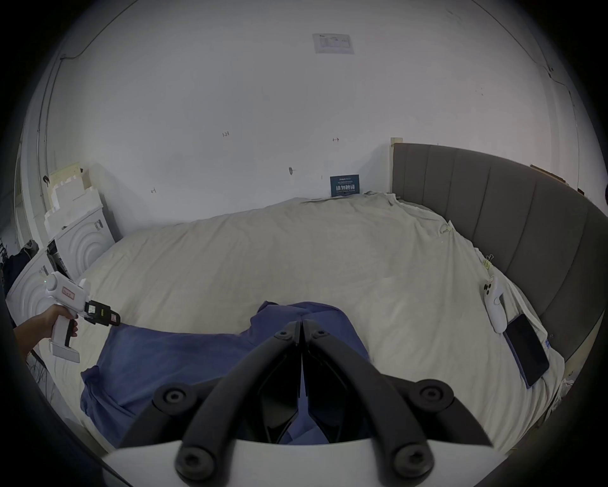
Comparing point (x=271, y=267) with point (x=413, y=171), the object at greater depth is point (x=413, y=171).
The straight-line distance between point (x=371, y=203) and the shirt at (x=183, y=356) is 34 inches.
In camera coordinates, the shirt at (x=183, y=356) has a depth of 10 inches.
